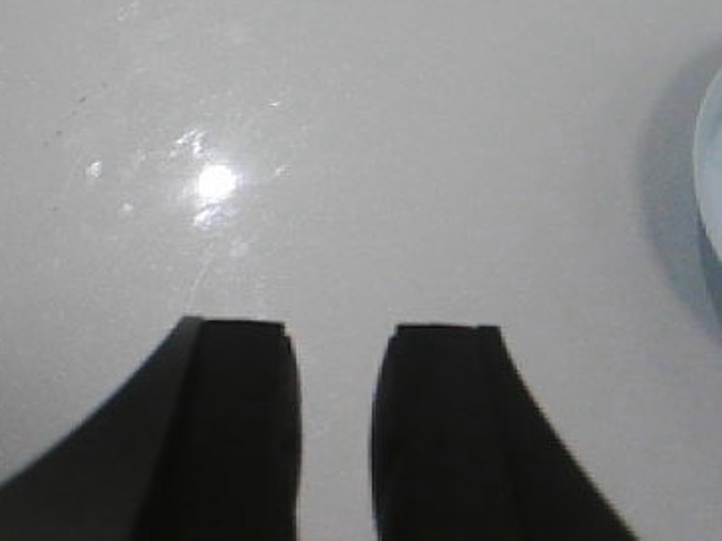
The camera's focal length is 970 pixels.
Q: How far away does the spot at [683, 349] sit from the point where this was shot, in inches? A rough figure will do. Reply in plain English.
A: The spot at [683, 349] is at a depth of 14 inches.
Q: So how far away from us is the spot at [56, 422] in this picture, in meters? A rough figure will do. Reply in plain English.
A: Along the camera's viewing axis, the spot at [56, 422] is 0.36 meters out.
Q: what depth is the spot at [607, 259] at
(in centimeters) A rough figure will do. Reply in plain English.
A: The spot at [607, 259] has a depth from the camera of 38 centimeters.
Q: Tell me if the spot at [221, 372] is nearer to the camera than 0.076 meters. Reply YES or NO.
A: NO
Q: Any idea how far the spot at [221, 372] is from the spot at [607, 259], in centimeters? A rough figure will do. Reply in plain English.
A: A straight line from the spot at [221, 372] to the spot at [607, 259] would be 29 centimeters long.
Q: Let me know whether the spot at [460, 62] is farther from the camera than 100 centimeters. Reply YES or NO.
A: NO
